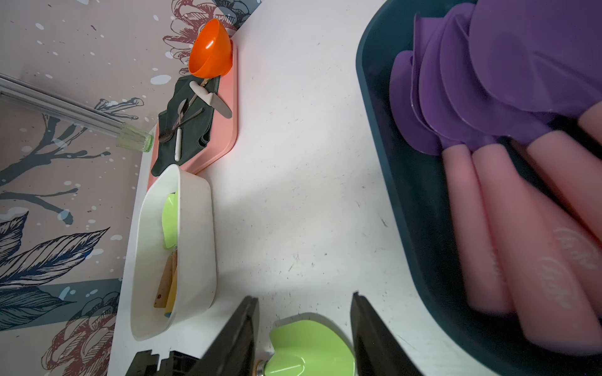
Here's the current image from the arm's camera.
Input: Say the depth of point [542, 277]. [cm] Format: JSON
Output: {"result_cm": 10.0}
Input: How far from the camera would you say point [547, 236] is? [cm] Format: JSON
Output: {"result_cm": 10.3}
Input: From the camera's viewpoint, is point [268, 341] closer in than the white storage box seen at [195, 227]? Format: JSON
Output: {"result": true}
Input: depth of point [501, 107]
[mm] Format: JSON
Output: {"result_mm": 137}
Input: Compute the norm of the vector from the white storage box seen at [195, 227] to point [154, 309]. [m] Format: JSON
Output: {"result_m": 0.160}
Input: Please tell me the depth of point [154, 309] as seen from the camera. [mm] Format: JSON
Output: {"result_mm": 357}
